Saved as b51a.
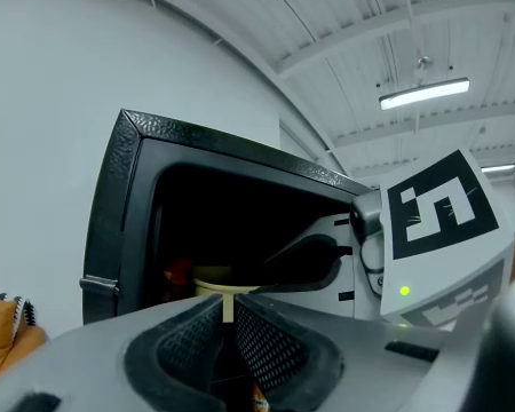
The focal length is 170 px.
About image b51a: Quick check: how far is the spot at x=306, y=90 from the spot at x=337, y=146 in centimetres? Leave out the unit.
132.5

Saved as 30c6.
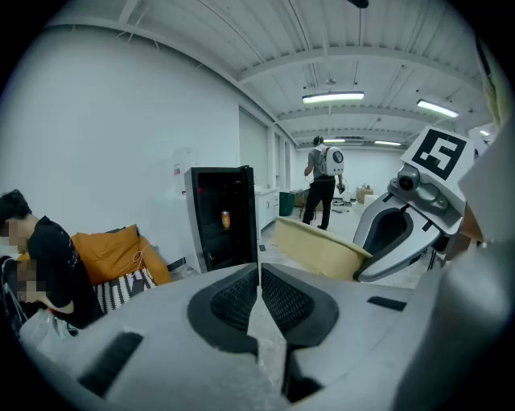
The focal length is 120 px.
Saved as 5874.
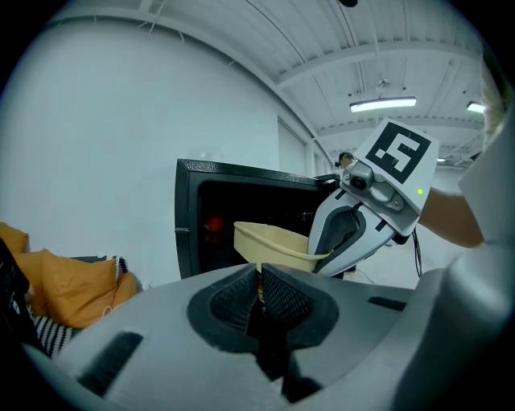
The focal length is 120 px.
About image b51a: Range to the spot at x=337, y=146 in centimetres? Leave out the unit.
297.2

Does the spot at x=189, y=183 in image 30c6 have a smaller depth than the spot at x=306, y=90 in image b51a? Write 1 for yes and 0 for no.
1

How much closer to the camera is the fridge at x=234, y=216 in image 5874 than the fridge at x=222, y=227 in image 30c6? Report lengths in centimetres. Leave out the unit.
51.9

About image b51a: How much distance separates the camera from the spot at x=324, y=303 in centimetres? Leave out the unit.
11.1

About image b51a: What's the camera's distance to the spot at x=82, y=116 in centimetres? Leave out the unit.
44.0

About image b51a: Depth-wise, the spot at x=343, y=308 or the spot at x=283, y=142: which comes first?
spot at x=343, y=308

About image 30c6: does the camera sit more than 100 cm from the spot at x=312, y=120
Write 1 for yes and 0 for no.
1

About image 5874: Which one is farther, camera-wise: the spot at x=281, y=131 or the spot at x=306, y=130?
spot at x=306, y=130

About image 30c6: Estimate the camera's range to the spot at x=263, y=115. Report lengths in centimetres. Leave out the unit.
257.9

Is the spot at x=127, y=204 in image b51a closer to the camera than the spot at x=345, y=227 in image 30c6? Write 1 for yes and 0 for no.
1

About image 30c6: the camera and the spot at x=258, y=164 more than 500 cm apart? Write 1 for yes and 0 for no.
0

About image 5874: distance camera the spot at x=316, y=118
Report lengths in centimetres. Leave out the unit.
219.3

